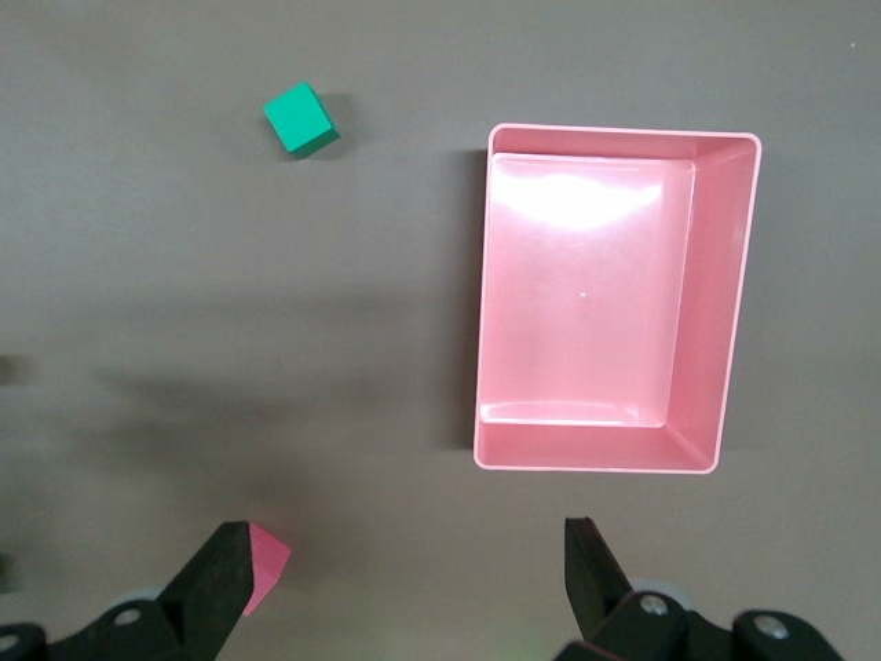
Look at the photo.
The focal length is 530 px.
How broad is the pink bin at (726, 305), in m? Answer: 0.255 metres.
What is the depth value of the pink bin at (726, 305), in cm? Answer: 51.2 centimetres.
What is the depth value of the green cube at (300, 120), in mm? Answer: 498 millimetres.
